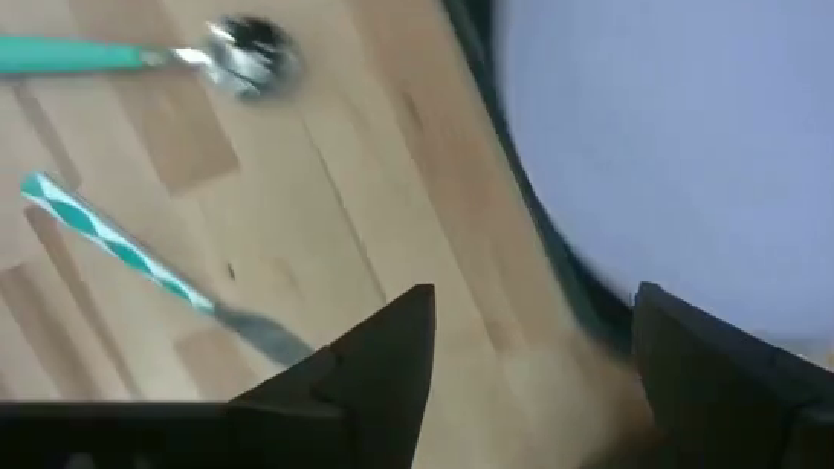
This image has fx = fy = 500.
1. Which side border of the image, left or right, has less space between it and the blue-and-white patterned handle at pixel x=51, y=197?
left
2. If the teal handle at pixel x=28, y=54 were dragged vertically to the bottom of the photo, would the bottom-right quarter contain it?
no
